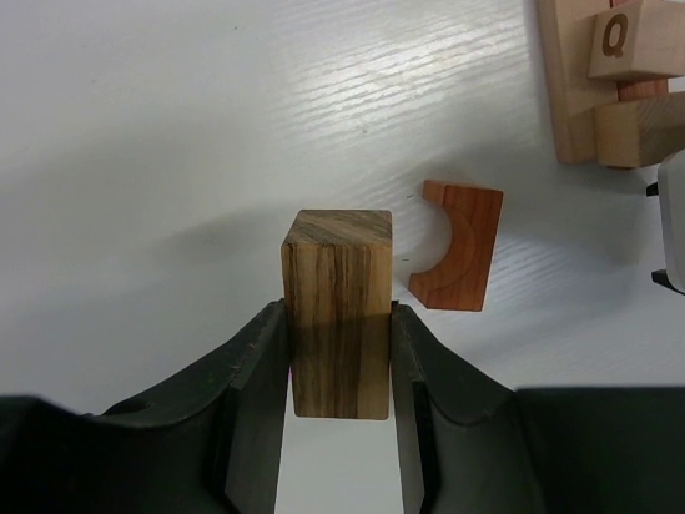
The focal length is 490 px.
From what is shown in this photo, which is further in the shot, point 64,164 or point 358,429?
point 358,429

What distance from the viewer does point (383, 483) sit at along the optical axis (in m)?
0.284

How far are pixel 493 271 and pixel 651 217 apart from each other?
0.102 m

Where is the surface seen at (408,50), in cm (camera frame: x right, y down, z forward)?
(3.2, -9.8, 23.0)

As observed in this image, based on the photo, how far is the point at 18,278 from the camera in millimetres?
223

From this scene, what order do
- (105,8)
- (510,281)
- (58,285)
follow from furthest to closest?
(510,281) > (58,285) > (105,8)

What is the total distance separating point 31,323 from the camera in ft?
0.750

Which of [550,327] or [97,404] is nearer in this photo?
[97,404]

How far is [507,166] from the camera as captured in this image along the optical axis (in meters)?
0.252

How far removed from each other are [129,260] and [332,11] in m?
0.147

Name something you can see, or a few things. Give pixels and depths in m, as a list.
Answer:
- dark-grained block [338, 267]: 0.130 m

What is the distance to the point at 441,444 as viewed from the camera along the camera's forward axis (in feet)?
0.192

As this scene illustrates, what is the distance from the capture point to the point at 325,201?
24.0cm

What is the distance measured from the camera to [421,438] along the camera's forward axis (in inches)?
2.96

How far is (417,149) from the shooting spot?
242 millimetres

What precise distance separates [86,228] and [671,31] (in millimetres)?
274

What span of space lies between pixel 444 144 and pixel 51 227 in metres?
0.187

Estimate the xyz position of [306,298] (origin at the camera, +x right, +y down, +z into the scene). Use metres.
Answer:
(-0.010, 0.011, 0.135)
